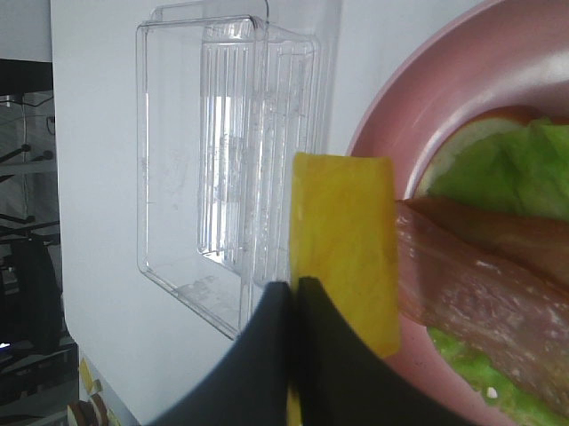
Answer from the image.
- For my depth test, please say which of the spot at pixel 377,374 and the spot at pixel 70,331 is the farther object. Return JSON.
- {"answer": "spot at pixel 70,331"}
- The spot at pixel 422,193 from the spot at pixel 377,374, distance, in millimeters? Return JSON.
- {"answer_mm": 135}
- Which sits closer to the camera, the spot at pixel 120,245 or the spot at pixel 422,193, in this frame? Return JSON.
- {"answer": "spot at pixel 422,193"}
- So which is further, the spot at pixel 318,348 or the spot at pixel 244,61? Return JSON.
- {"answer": "spot at pixel 244,61"}
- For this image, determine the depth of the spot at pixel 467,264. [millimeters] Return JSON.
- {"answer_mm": 176}
